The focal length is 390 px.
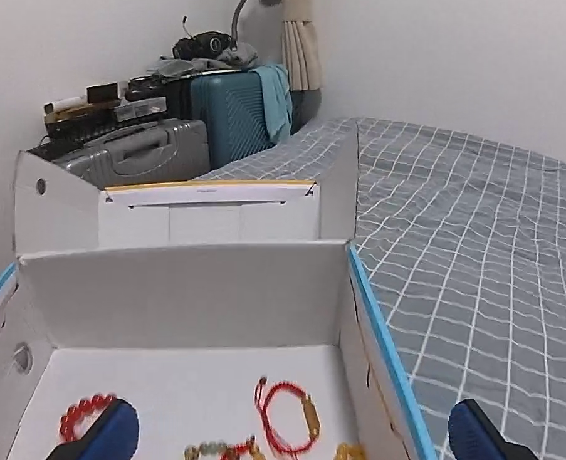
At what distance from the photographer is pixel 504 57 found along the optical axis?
3.156 ft

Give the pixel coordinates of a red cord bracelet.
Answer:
[287, 422]

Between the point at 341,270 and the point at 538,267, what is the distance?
43.8 centimetres

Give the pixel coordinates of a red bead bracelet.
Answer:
(83,413)

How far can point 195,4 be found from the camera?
113.7 cm

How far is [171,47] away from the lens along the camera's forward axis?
111.6cm

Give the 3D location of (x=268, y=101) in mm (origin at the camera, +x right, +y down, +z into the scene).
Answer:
(-47, -405, 1170)

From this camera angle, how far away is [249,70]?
1127 millimetres

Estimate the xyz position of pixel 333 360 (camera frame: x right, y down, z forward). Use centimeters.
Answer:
(5.1, 12.8, 36.7)

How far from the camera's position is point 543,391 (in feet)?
0.998

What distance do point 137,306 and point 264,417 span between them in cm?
16.4

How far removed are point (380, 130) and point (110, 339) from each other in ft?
3.369

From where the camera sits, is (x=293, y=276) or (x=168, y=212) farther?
(x=168, y=212)

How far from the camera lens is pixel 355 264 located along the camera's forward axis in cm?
31.1

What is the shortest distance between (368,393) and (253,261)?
153mm

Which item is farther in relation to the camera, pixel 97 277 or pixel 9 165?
pixel 9 165

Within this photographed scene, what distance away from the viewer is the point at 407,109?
3.947ft

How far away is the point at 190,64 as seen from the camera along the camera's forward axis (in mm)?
1022

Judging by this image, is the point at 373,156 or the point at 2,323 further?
the point at 373,156
